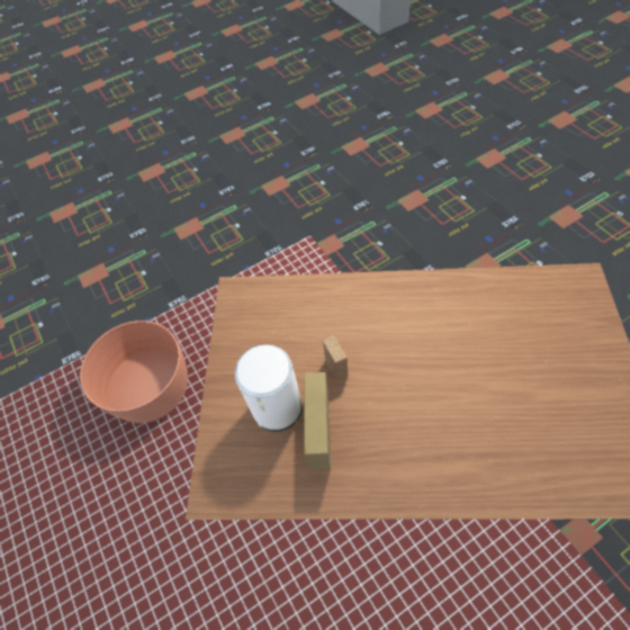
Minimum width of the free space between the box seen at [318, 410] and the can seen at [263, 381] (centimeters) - 0.8cm
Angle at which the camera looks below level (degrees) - 57°
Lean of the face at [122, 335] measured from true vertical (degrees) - 5°
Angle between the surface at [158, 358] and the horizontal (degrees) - 0°
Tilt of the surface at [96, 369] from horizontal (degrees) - 83°
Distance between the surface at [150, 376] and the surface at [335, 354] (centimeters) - 27.0cm
